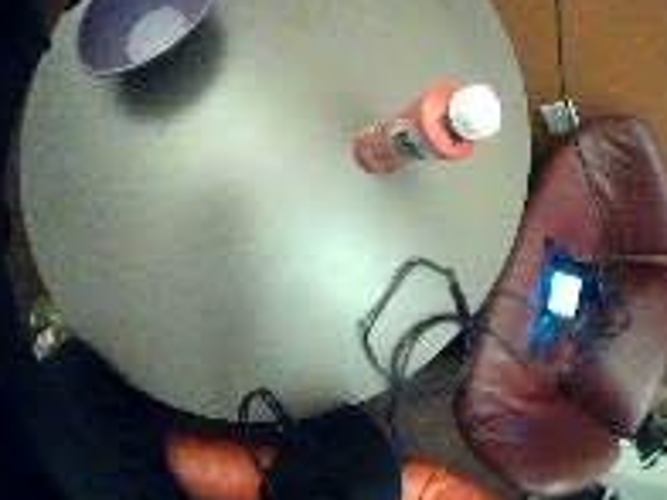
Checking: how far is the surface at (498,256) from my camera right now (m)? Approximately 0.406 metres
what is distance of the surface at (243,45) to the camera
Give it in m. Approximately 0.254 metres
Need the farther of the surface at (287,369) and the surface at (498,141) from the camera. The surface at (498,141)
